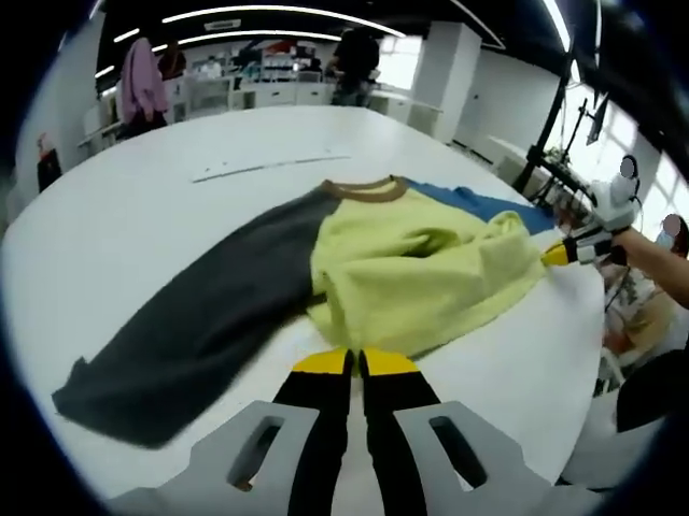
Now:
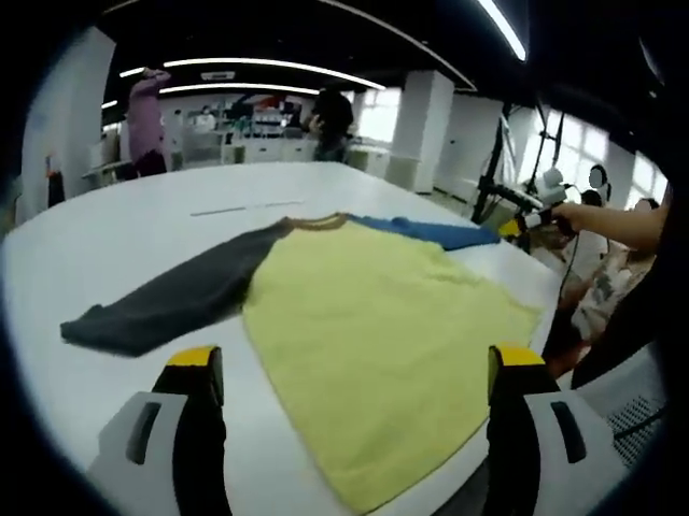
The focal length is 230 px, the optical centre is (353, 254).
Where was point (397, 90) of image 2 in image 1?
[418, 39]
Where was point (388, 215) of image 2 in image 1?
[446, 183]
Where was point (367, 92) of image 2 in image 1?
[385, 39]
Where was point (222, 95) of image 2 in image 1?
[228, 43]
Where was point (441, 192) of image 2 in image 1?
[460, 146]
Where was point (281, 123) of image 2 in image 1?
[293, 67]
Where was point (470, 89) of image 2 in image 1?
[498, 46]
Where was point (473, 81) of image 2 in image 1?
[502, 39]
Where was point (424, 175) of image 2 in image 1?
[445, 126]
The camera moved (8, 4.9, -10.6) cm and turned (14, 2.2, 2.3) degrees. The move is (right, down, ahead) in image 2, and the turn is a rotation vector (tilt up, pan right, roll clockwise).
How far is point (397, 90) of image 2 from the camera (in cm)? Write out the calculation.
In image 1: (418, 39)
Lens distortion: too large to triangulate
Depth ≈ 429.6 cm
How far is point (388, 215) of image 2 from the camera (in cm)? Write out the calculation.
In image 1: (446, 183)
Lens distortion: too large to triangulate
Depth ≈ 56.3 cm
